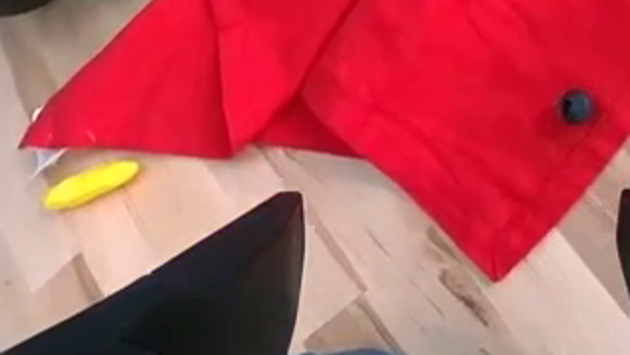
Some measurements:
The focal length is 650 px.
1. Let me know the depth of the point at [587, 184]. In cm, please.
26.7 cm
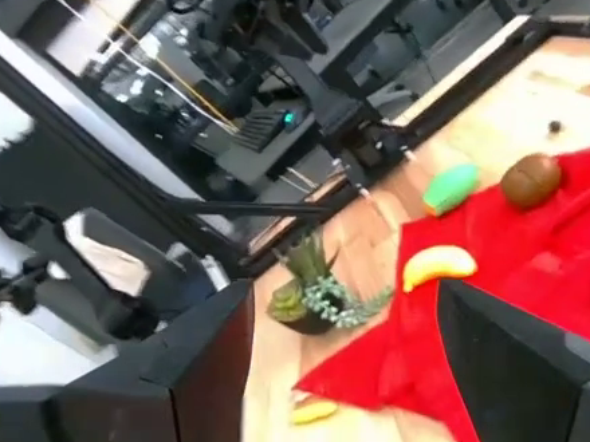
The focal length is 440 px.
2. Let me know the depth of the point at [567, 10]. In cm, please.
246.5 cm
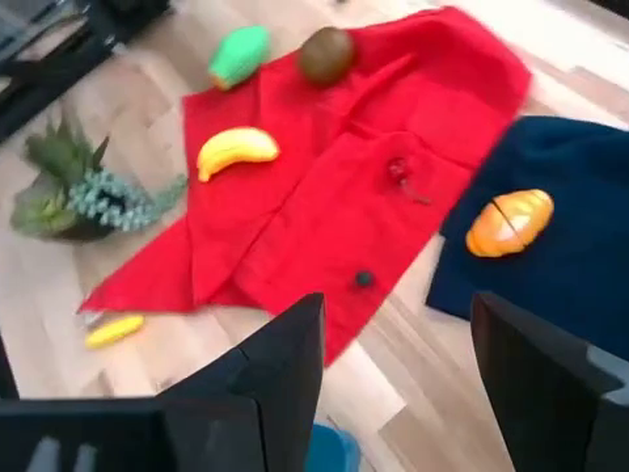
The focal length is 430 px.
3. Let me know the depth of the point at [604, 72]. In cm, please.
37.3 cm
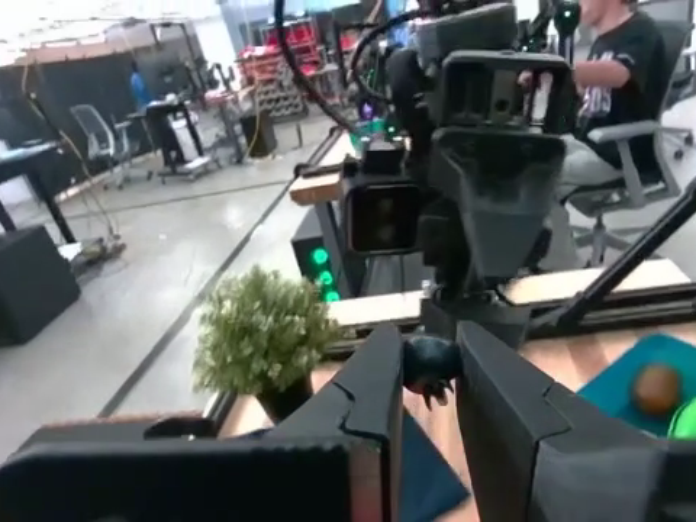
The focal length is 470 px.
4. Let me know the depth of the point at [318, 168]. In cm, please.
191.8 cm
